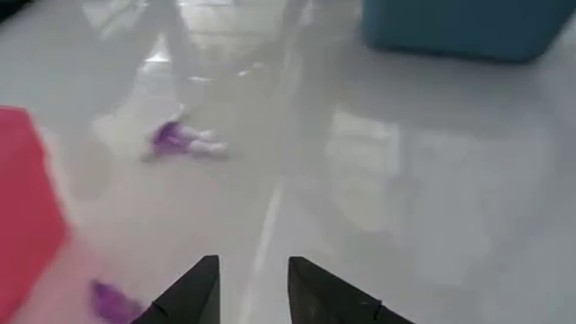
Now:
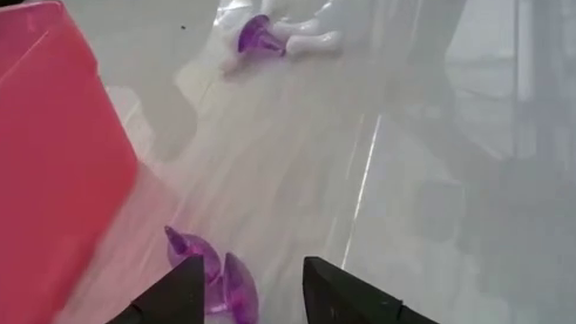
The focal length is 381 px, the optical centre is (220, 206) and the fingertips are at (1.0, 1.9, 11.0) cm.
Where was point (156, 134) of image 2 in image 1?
[78, 203]
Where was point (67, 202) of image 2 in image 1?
[11, 259]
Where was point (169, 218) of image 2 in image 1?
[92, 273]
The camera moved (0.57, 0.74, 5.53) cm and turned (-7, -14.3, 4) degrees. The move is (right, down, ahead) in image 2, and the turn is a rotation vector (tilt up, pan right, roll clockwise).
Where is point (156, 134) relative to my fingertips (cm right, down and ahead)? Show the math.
In image 1: (78, 203)
Lens distortion: small
Without the rotation = (78, 203) rotated by (7, 14.3, -4) degrees = (177, 164)
Parallax in y = 164 - 134 = 30 px
Pixels from centre = 164 - 206 = -42 px
Depth = (focal length × move down - pixels from centre × move ahead) / parallax = (381 × 0.74 - (-42) × 5.53) / 30 = (281.94 - (-232.26)) / 30 = 514.2 / 30 = 17.1 cm
Right of the camera = (x - centre x) × depth / focal length = (156 - 220) × 17.1 / 381 = -2.9 cm
Down from the camera = (y - centre y) × depth / focal length = (134 - 206) × 17.1 / 381 = -3.2 cm
Offset = (right, down, depth) - fingertips = (-2.9, -3.2, 17.1) - (1.0, 1.9, 11.0) = (-3.9, -5.1, 6.1) cm
If I closed now, would that point be between the fingertips? no
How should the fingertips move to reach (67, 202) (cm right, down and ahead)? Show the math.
In image 1: (11, 259)
Lens distortion: small
Without the rotation = (11, 259) rotated by (7, 14.3, -4) degrees = (125, 219)
Parallax in x = 125 - 67 = 58 px
Pixels from centre = 125 - 220 = -95 px
Depth = (focal length × move right - pixels from centre × move ahead) / parallax = (381 × 0.57 - (-95) × 5.53) / 58 = (217.17 - (-525.35)) / 58 = 742.52 / 58 = 12.8 cm
Right of the camera = (x - centre x) × depth / focal length = (67 - 220) × 12.8 / 381 = -5.1 cm
Down from the camera = (y - centre y) × depth / focal length = (202 - 206) × 12.8 / 381 = -0.1 cm
Offset = (right, down, depth) - fingertips = (-5.1, -0.1, 12.8) - (1.0, 1.9, 11.0) = (-6.1, -2.0, 1.8) cm
If I closed now, would that point be between the fingertips? no
